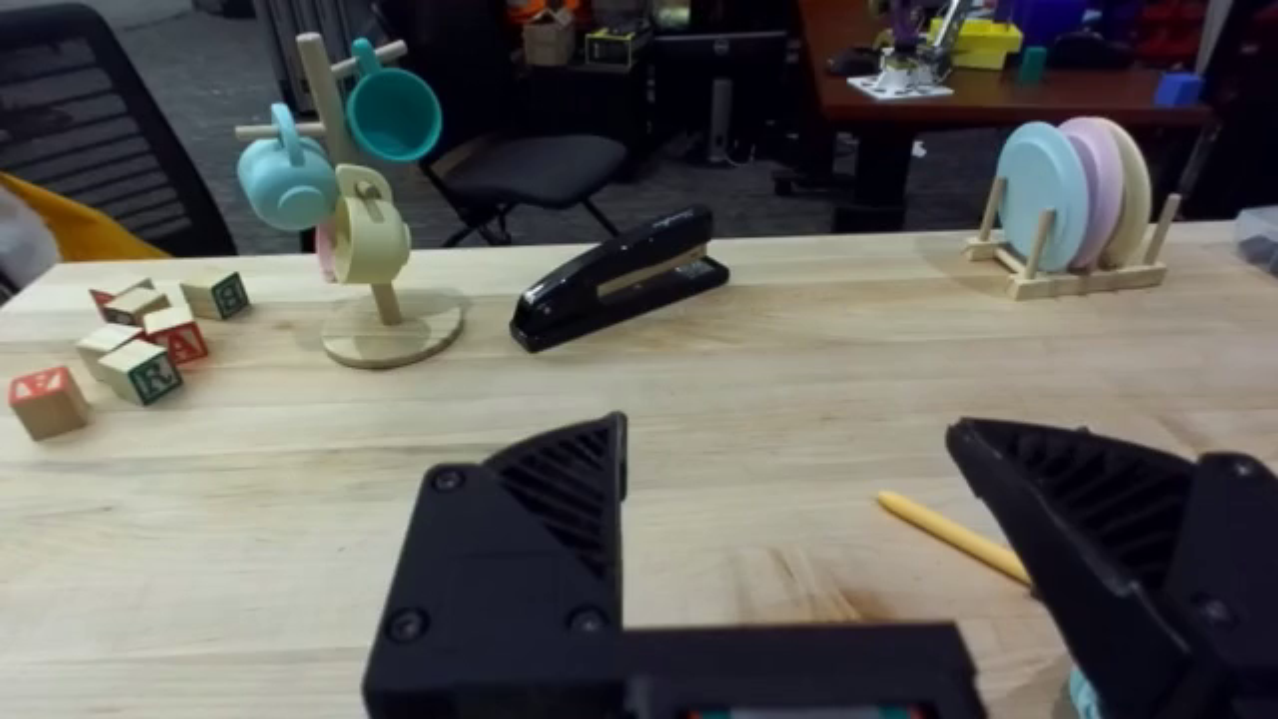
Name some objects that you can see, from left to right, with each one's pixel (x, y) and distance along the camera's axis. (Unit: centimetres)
wooden letter block: [46, 402], 45.2 cm
black office chair: [78, 122], 110.9 cm
wooden letter block: [100, 294], 57.5 cm
wooden letter block: [106, 338], 49.6 cm
wooden letter block: [130, 308], 54.5 cm
wooden letter block: [140, 372], 47.7 cm
wooden letter block: [174, 330], 51.3 cm
wooden letter block: [218, 294], 56.3 cm
light blue mug: [288, 180], 43.4 cm
cream mug: [372, 244], 44.9 cm
wooden mug rack: [390, 330], 53.9 cm
teal mug: [392, 114], 45.0 cm
black office chair: [460, 48], 191.2 cm
black stapler: [661, 262], 56.4 cm
yellow pencil: [999, 558], 36.0 cm
light blue plate: [1041, 170], 54.3 cm
pink plate: [1093, 142], 53.0 cm
wooden mug rack: [1145, 270], 57.1 cm

